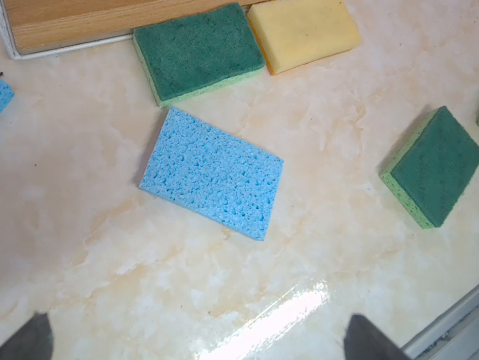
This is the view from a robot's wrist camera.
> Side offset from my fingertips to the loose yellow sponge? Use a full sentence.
Seen from the wrist camera, the loose yellow sponge is offset from the fingertips by 11.6 cm to the right.
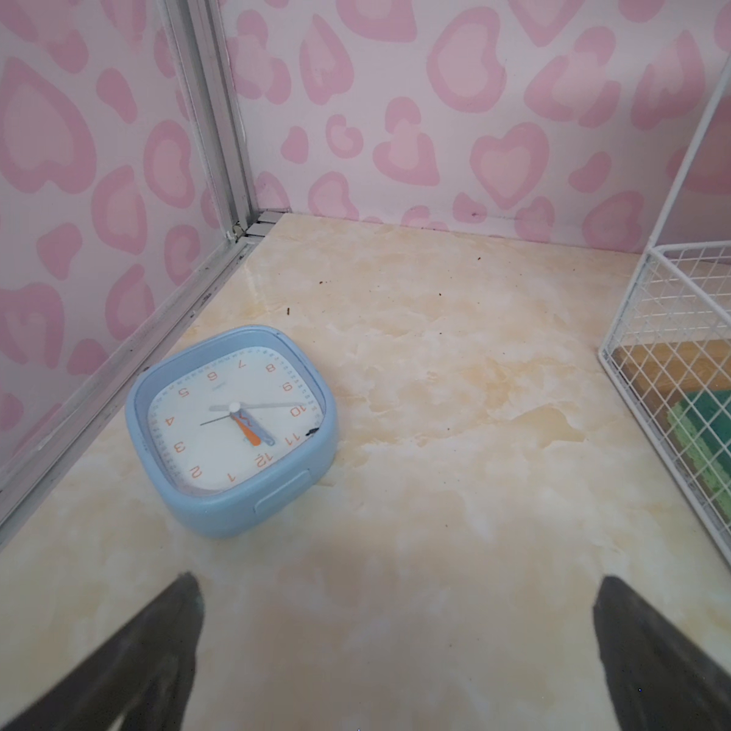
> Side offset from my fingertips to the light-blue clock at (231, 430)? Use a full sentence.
Seen from the wrist camera, the light-blue clock at (231, 430) is offset from the fingertips by 8.1 cm to the left.
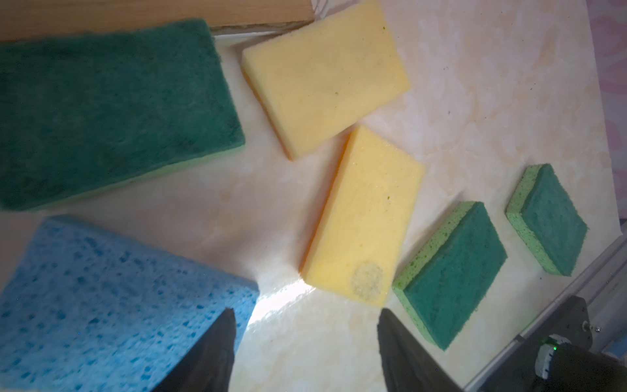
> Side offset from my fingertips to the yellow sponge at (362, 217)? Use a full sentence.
Seen from the wrist camera, the yellow sponge at (362, 217) is offset from the fingertips by 4.1 cm to the right.
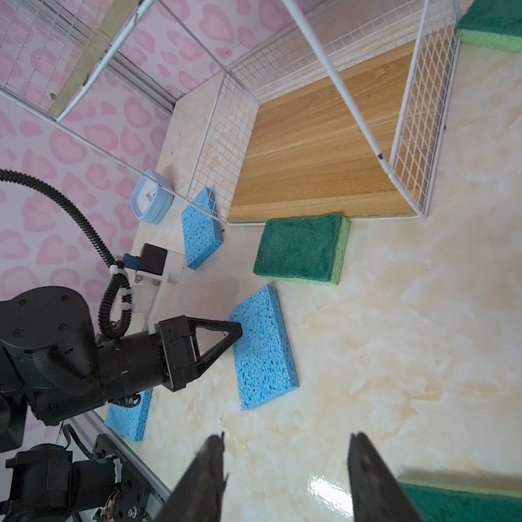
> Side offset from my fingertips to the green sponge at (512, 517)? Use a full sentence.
Seen from the wrist camera, the green sponge at (512, 517) is offset from the fingertips by 13.6 cm to the right.
